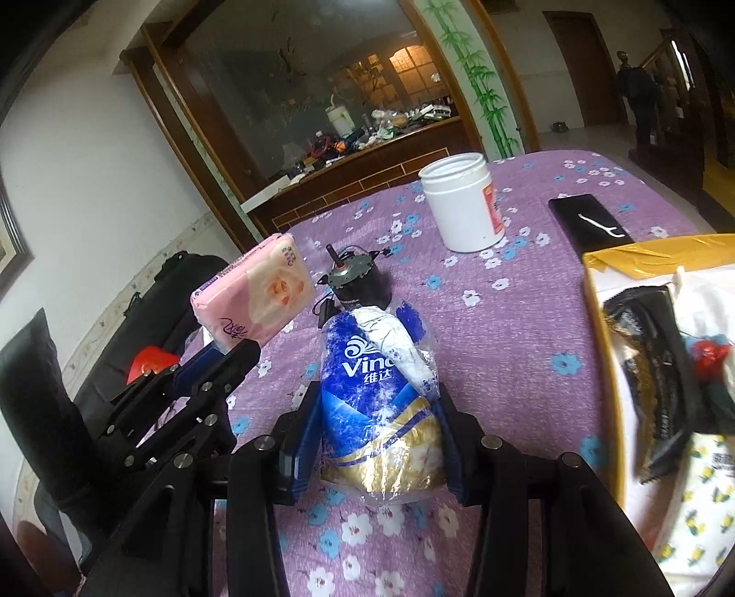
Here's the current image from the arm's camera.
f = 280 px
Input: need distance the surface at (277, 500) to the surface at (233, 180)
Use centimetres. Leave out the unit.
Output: 167.8
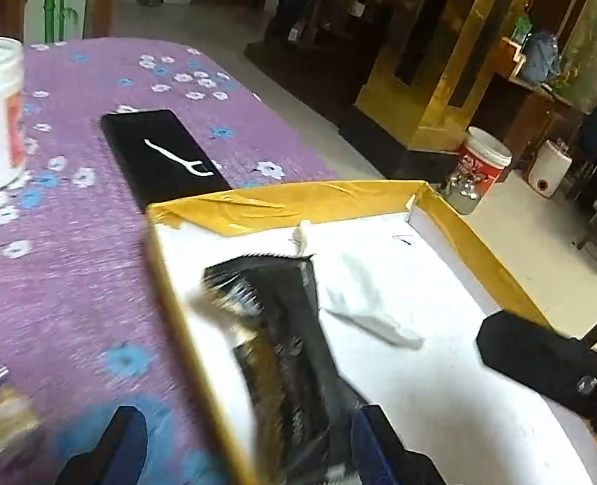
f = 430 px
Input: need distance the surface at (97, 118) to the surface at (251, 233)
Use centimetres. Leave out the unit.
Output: 22.6
